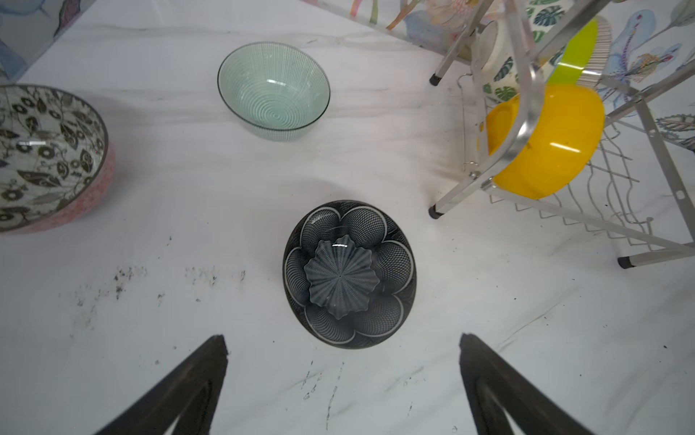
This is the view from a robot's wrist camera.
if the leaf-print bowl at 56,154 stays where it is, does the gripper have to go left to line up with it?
yes
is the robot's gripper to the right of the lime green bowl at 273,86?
yes
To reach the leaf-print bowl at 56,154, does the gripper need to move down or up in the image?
up
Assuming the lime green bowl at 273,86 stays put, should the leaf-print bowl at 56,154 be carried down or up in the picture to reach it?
up
